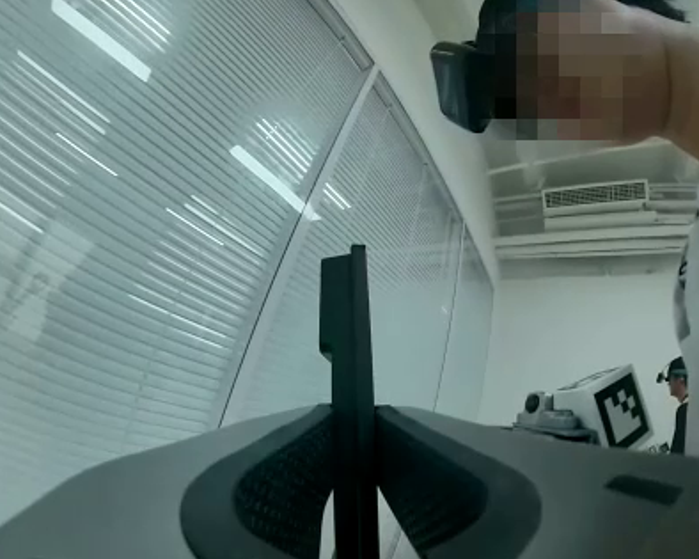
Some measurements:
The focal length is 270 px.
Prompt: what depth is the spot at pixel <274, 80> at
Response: 0.596 m

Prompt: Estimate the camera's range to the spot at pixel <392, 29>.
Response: 1.103 m

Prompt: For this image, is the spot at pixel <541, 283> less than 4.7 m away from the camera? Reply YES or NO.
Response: YES

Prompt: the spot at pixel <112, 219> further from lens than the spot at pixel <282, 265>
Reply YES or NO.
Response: NO

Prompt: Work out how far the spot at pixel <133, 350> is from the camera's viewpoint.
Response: 0.370 m

